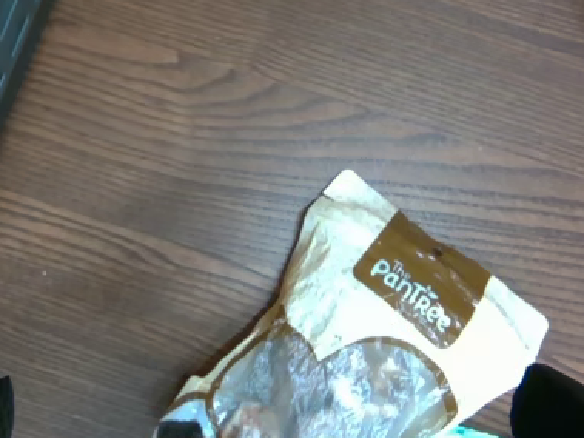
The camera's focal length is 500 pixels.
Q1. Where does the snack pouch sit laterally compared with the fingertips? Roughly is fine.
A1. Right: 9 cm.

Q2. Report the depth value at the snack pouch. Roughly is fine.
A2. Around 29 cm.

